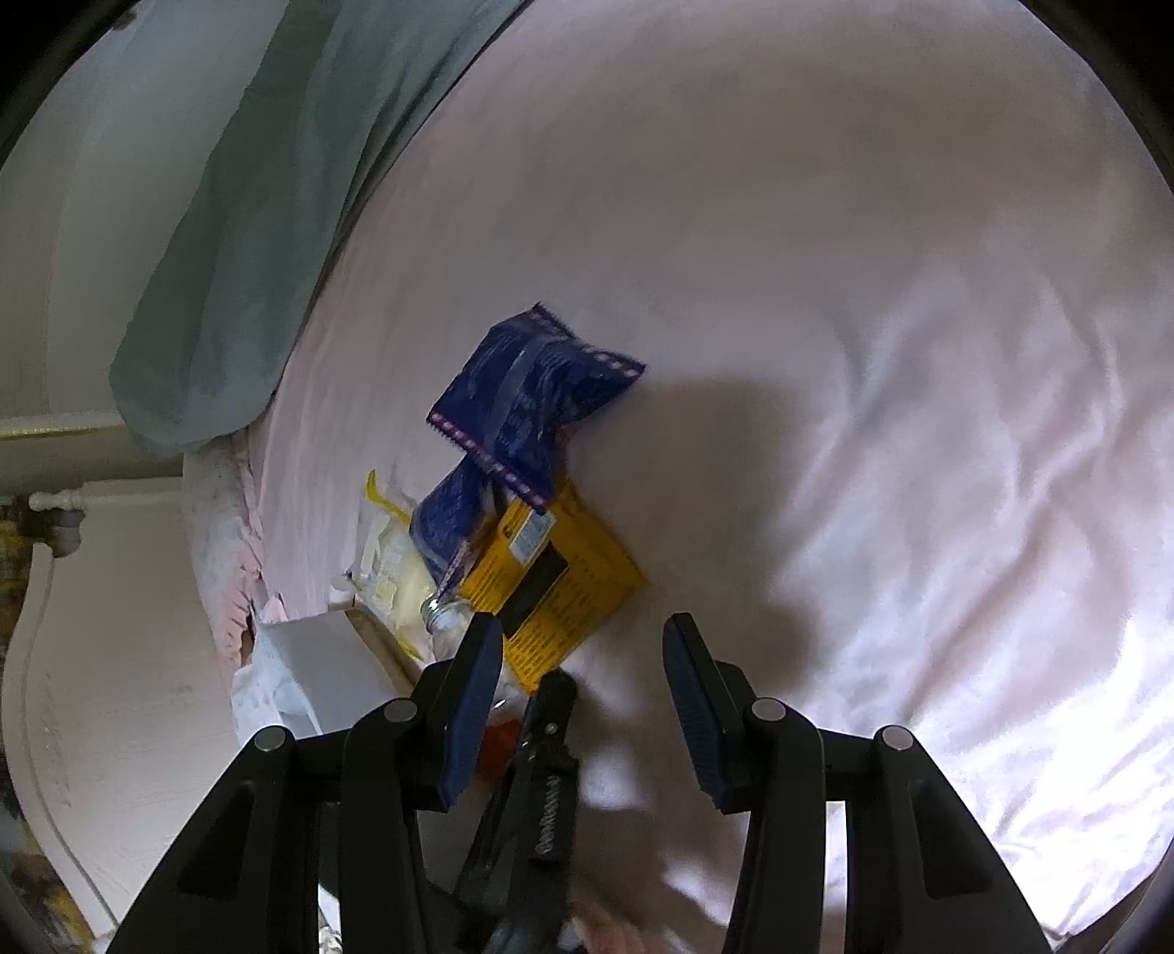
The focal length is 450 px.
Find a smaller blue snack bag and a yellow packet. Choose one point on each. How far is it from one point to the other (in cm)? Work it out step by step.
Smaller blue snack bag: pixel (532, 379), depth ~ 18.7 cm
Yellow packet: pixel (552, 574), depth ~ 19.1 cm
Offset across the image ~ 8.4 cm
Depth offset = 19.1 - 18.7 = 0.4 cm
Straight-line distance = sqrt(offset across the image**2 + depth offset**2) = sqrt(8.4**2 + 0.4**2) = 8.4 cm
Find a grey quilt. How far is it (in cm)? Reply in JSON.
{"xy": [266, 276], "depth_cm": 40.0}
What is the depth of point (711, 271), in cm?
15.4
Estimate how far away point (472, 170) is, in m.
0.25
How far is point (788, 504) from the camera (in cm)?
14.5
